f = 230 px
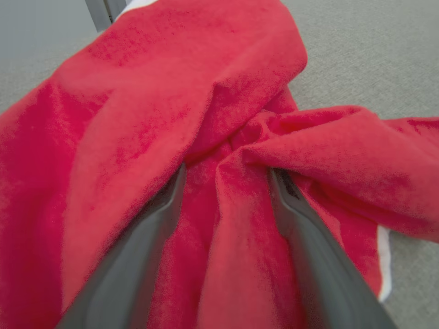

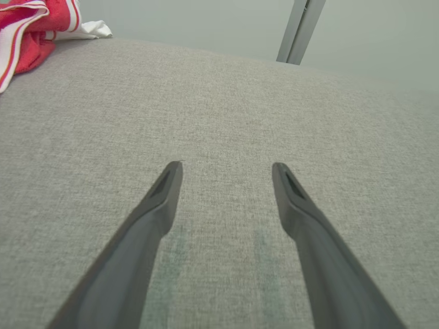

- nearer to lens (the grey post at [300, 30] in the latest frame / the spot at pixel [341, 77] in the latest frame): spot at pixel [341, 77] in the latest frame
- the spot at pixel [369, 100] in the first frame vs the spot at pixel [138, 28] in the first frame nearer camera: spot at pixel [138, 28] in the first frame
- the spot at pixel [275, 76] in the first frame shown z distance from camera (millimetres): 113
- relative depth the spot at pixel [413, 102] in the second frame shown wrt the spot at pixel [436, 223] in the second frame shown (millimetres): 154
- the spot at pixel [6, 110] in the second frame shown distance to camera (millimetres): 180
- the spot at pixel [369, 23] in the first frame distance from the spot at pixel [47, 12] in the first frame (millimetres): 530
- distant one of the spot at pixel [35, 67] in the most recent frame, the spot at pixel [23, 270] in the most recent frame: spot at pixel [35, 67] in the most recent frame
